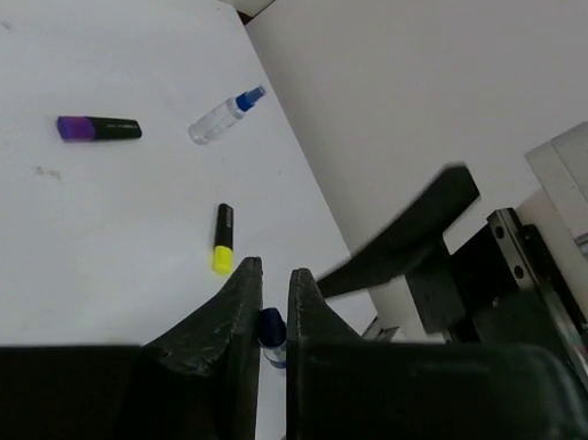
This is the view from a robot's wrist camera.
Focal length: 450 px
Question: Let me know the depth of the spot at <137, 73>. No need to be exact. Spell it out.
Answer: Sixty centimetres

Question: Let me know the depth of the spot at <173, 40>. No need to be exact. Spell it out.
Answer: Seventy centimetres

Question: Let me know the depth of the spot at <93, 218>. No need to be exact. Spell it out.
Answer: Forty-six centimetres

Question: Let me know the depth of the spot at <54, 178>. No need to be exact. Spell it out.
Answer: Forty-four centimetres

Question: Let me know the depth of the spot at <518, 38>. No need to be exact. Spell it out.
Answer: Seventy-four centimetres

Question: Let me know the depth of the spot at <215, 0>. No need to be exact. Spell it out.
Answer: Eighty-six centimetres

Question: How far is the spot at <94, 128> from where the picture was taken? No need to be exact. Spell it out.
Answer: Forty-nine centimetres

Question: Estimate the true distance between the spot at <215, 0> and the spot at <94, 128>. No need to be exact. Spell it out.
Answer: Fifty centimetres

